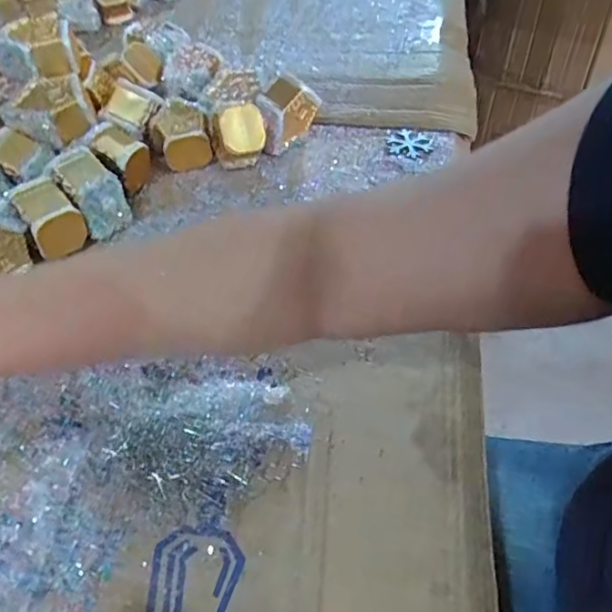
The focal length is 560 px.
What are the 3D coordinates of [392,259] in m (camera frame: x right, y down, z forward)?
(0.045, -0.024, 0.289)

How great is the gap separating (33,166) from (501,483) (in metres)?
0.549

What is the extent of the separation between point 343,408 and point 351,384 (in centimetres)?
2.4

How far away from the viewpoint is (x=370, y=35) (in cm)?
79.3

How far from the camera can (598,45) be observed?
42.79 inches

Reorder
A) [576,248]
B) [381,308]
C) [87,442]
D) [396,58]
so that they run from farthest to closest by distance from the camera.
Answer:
[396,58]
[87,442]
[381,308]
[576,248]

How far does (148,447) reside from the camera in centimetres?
40.5

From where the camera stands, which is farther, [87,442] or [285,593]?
[87,442]

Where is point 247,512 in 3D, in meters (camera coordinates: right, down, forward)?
(-0.039, 0.138, 0.374)

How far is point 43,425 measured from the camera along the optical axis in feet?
1.404

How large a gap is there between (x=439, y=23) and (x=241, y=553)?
2.497 feet

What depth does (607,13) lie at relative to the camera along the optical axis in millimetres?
1014

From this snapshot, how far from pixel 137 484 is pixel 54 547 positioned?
0.062m

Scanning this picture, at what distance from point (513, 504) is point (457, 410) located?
0.458 ft

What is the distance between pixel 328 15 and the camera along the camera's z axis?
2.727ft

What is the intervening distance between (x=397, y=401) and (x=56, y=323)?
252 millimetres

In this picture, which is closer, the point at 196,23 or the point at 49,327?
the point at 49,327

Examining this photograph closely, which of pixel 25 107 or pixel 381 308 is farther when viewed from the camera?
pixel 25 107

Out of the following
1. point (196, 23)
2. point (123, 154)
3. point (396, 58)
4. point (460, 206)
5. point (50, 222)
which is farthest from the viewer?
point (196, 23)

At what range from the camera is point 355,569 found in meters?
0.349

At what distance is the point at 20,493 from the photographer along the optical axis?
390 millimetres

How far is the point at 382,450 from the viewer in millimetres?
398

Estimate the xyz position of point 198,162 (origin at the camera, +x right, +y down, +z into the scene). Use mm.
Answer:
(-124, -164, 641)
